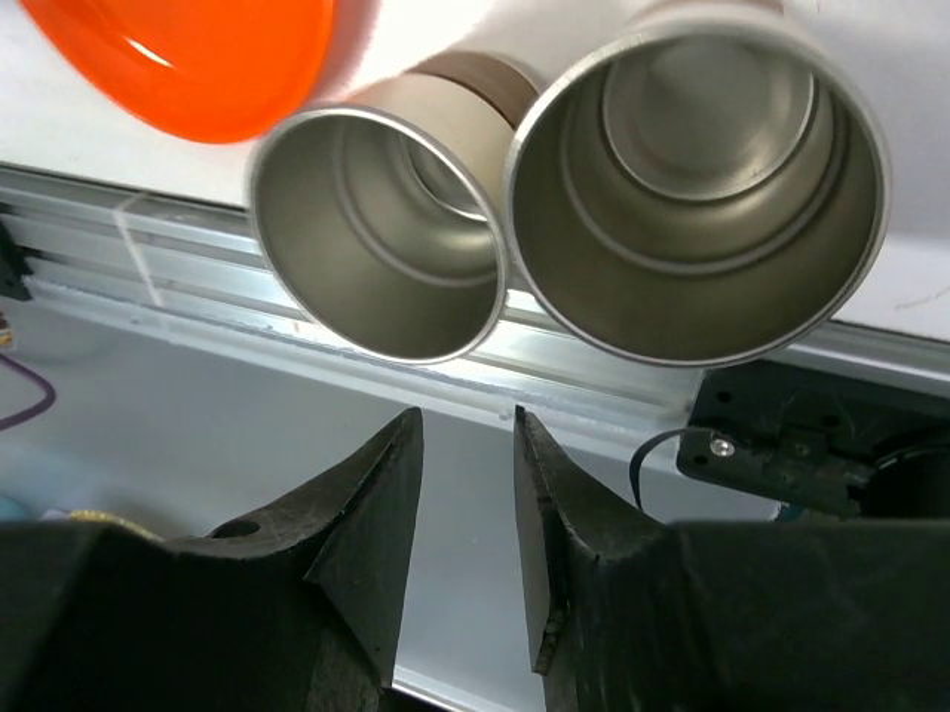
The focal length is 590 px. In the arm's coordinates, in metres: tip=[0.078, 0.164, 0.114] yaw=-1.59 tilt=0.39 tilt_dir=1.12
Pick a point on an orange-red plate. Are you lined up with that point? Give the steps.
Orange-red plate: pixel (210, 70)
Where the gripper would land: (573, 230)
Offset right in the image ≈ -0.146 m
Offset up in the image ≈ 0.048 m
Image right, in the arm's axes = (cos(yaw), sin(yaw)) = (cos(-1.59), sin(-1.59)) = (-0.019, -1.000)
Image up, in the arm's axes = (-sin(yaw), cos(yaw)) = (1.000, -0.019)
Move = offset right * image right + offset up * image up = -0.146 * (-0.019, -1.000) + 0.048 * (1.000, -0.019) = (0.051, 0.145) m
Target = tip + move = (0.078, 0.164) + (0.051, 0.145) = (0.129, 0.309) m
Length of the move = sqrt(0.051^2 + 0.145^2) = 0.154 m
Lined up (within 0.02 m)? 0.154 >= 0.02, so no
